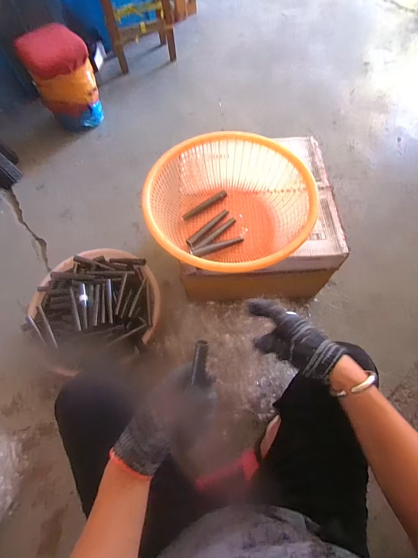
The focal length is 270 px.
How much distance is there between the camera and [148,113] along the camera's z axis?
1.38 meters

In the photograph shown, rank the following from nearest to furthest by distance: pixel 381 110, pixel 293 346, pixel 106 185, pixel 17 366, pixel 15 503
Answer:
pixel 293 346 < pixel 15 503 < pixel 17 366 < pixel 106 185 < pixel 381 110

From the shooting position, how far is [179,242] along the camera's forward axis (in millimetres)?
697

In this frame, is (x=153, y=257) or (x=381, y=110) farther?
(x=381, y=110)

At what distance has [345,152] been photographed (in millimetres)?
1192

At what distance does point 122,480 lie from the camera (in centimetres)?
31.0

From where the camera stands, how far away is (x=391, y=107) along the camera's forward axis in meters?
1.33

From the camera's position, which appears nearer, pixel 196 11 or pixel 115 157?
pixel 115 157

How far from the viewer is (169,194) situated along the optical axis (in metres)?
0.73

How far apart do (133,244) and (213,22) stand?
5.275ft

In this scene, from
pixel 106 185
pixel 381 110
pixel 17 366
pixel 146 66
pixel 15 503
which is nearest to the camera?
pixel 15 503

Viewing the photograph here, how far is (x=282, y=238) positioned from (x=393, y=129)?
1.03 metres

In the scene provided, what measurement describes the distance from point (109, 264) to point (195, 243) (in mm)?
353

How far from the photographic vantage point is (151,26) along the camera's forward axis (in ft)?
4.57

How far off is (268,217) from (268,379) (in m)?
0.47

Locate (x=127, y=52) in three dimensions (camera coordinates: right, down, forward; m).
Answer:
(-0.439, -1.219, 1.437)

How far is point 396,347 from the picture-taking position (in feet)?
2.88

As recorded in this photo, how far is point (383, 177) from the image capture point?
122.4cm

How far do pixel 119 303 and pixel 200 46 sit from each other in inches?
65.25

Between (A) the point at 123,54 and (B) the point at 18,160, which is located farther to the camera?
(A) the point at 123,54

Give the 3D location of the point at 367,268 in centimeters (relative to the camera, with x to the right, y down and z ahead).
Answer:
(59.2, -4.1, 99.8)

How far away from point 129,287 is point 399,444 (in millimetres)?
723

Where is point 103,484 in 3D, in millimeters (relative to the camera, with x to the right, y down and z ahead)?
(-125, 242, 315)
